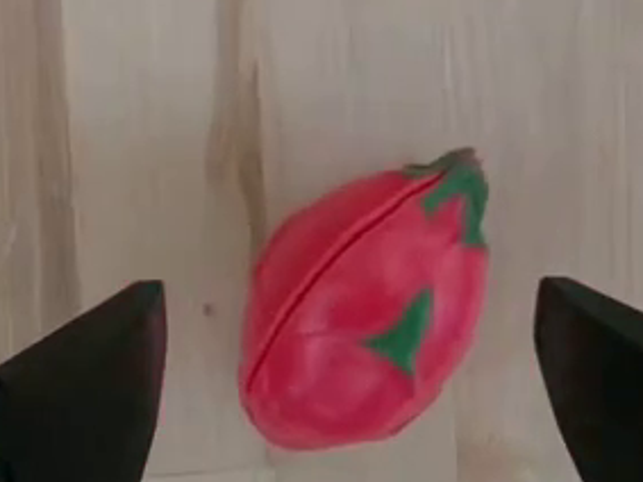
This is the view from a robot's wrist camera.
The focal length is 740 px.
[INFO] gripper opening for the red fruit seen at (362,312) (meters): 0.047
[INFO] range to the red fruit seen at (362,312) (meters): 0.141
